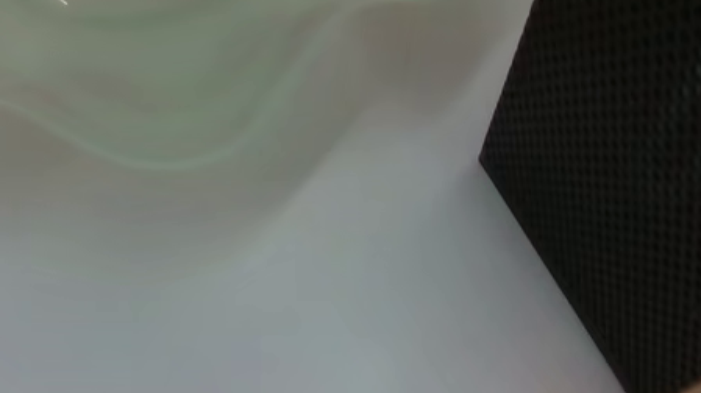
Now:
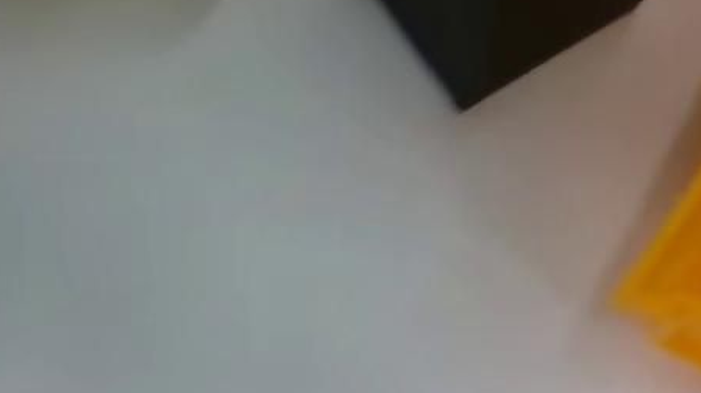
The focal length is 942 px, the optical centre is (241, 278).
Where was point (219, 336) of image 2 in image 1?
out of view
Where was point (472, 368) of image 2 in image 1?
out of view
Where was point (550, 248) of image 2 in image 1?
out of view
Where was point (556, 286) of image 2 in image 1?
out of view
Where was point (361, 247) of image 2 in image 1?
out of view
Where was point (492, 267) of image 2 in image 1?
out of view
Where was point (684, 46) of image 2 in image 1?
out of view
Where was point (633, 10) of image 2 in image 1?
out of view
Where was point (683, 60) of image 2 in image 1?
out of view
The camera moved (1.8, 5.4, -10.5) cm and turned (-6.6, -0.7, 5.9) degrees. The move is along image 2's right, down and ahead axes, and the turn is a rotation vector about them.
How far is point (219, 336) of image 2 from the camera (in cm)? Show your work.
Match in image 1: out of view, so can't triangulate
Depth ≈ 30.8 cm
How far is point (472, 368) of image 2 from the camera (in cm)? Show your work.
Match in image 1: out of view, so can't triangulate
Depth ≈ 29.6 cm
